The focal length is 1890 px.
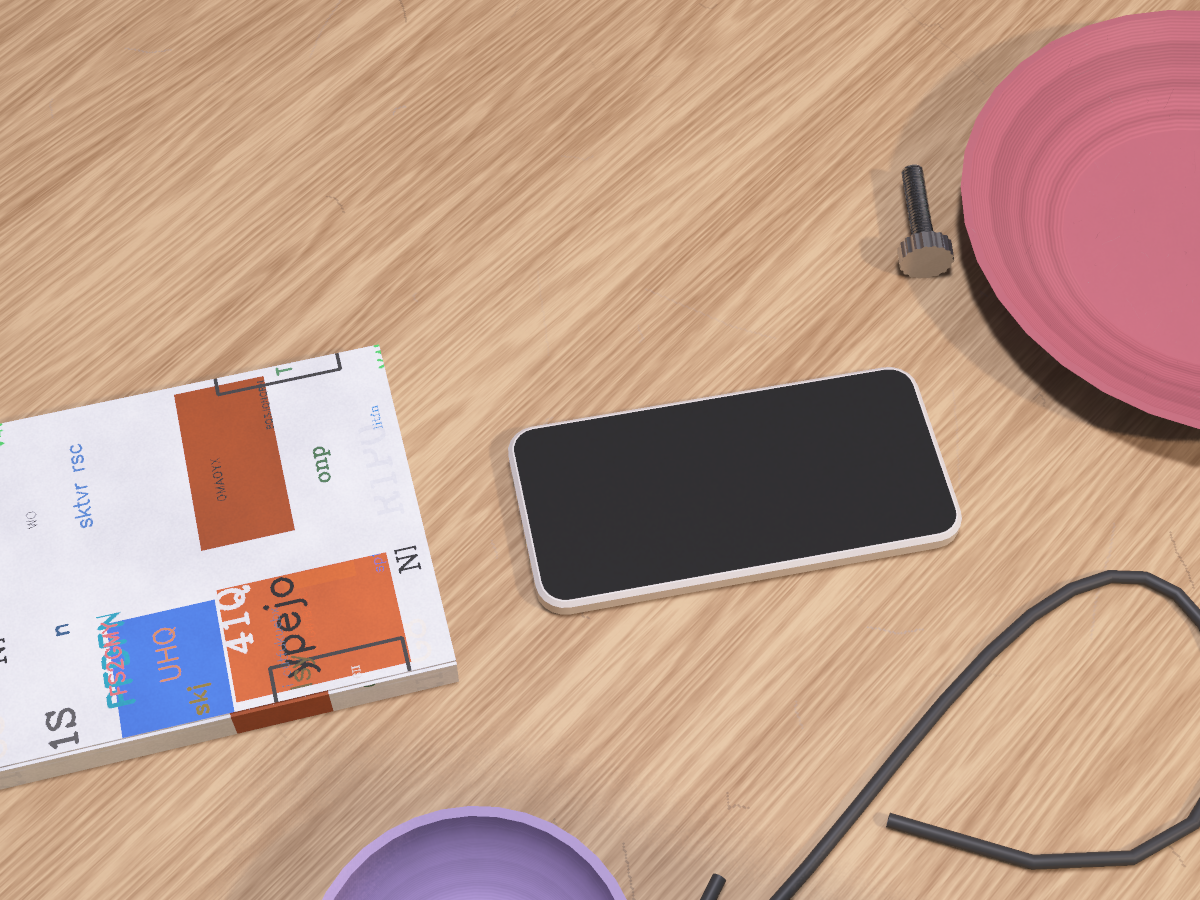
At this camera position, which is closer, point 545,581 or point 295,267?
point 545,581

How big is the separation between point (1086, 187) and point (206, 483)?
332mm

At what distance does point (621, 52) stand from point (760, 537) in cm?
21.9

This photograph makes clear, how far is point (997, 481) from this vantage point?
63.1 cm

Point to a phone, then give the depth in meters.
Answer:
[730,489], 0.619 meters

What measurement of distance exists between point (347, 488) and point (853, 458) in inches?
6.54

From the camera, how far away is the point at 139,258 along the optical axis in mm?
674

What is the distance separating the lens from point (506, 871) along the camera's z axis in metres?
0.551

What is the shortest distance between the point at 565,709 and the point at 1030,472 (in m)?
0.177

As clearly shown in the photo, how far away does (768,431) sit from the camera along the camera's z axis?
631 mm

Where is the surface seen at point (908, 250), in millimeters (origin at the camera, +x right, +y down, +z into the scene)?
(108, -70, 660)

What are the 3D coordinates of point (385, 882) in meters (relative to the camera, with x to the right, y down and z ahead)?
(-0.062, 0.124, 0.543)

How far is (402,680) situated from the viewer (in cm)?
58.1

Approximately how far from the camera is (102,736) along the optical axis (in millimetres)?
567

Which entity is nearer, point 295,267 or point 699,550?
point 699,550

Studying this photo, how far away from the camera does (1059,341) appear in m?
0.634

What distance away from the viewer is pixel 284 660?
0.580 m

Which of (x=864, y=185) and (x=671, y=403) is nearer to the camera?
(x=671, y=403)
